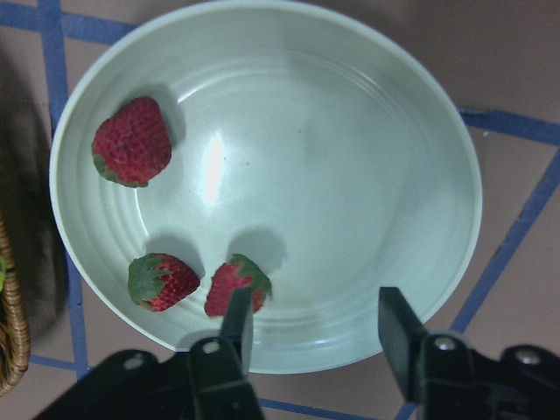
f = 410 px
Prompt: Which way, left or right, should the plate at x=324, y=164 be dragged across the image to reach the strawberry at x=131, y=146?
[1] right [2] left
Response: [2] left

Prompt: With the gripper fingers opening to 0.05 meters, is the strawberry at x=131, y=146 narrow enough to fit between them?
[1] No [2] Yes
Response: [2] Yes

